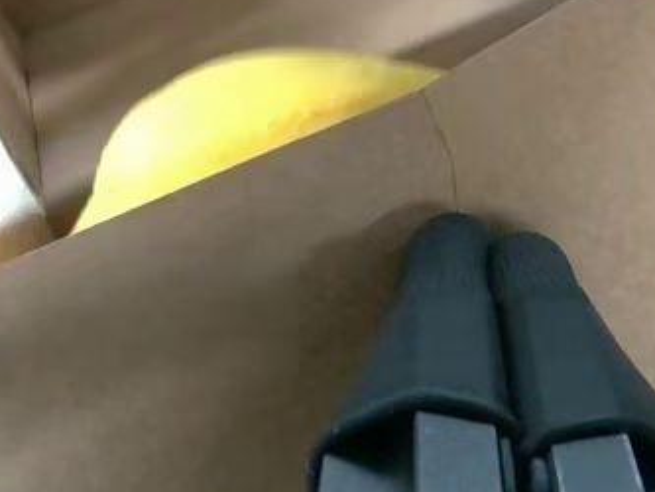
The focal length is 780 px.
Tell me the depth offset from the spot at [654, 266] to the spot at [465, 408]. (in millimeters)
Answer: roughly -48 mm
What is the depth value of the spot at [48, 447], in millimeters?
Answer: roughly 98 mm
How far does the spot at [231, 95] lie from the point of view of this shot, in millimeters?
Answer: roughly 117 mm
